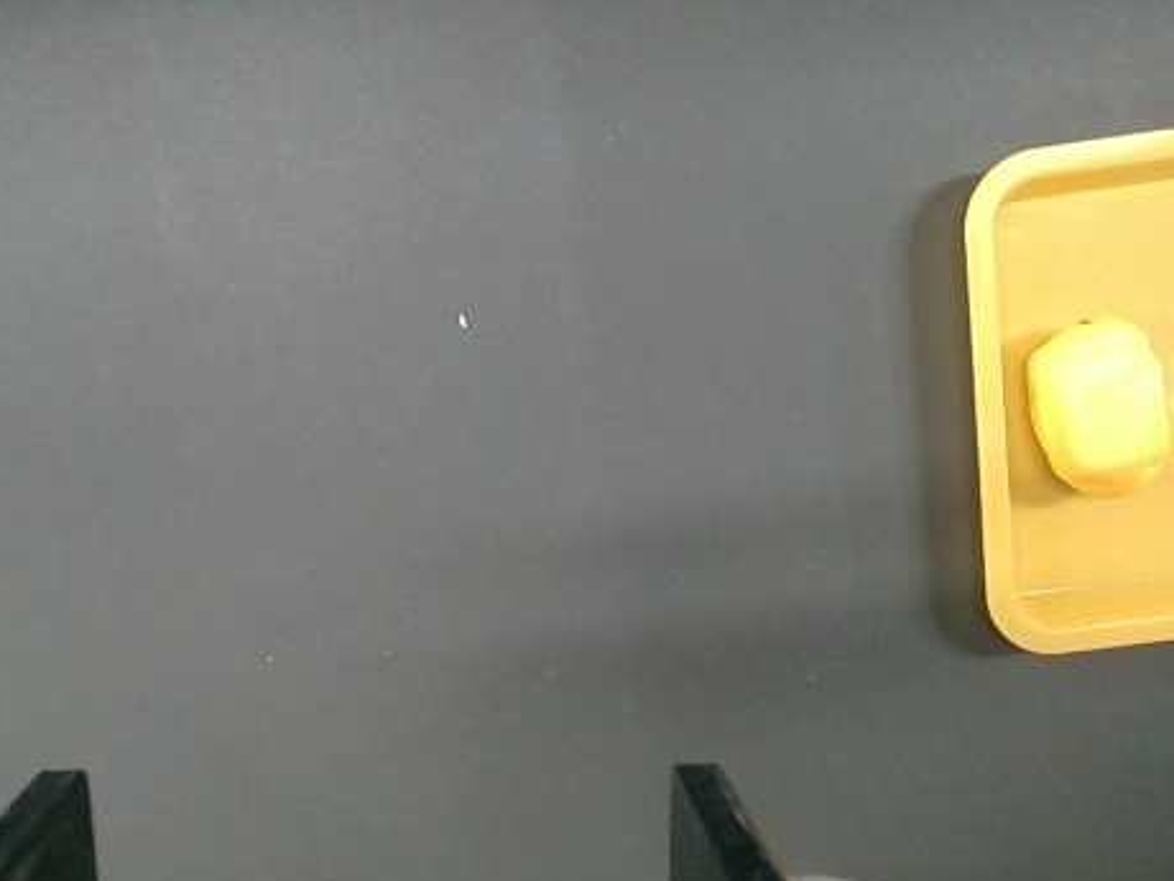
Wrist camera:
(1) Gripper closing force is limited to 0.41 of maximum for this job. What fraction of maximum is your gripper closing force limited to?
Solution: My gripper closing force is limited to 0.41 of maximum.
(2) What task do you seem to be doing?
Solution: Moving an object into or out of a tray
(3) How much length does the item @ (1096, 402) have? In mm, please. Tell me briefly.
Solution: Roughly 90mm at its longest.
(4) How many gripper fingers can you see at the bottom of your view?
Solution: Two
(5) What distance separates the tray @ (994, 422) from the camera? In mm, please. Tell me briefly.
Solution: The depth is 506mm.
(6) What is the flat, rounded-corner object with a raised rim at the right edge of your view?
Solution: It is a yellow plastic tray.
